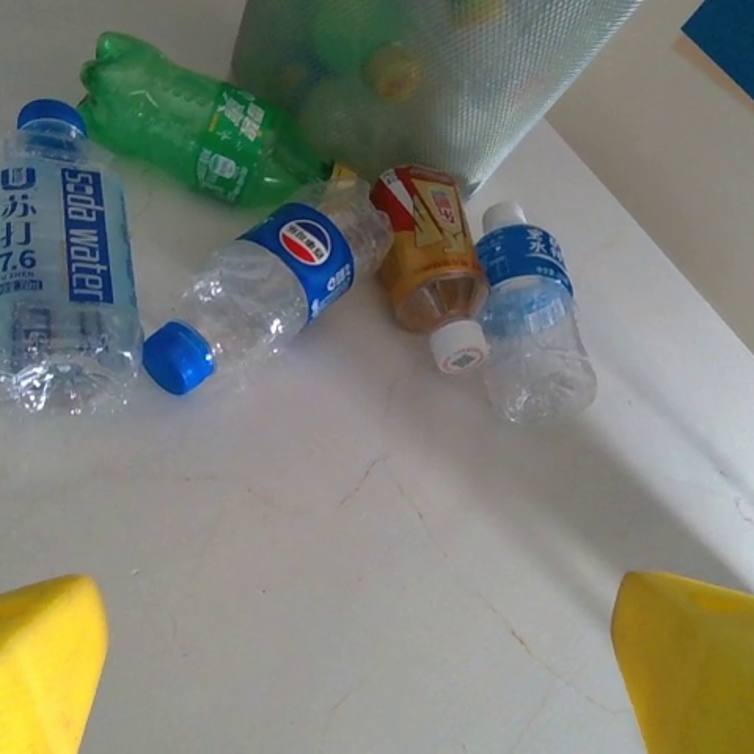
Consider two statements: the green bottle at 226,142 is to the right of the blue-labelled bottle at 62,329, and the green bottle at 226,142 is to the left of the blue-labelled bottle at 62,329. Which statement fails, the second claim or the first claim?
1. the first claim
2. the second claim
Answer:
2
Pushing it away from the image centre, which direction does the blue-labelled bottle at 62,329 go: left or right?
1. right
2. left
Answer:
2
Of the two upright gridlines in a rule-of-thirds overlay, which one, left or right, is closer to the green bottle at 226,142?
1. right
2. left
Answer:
2
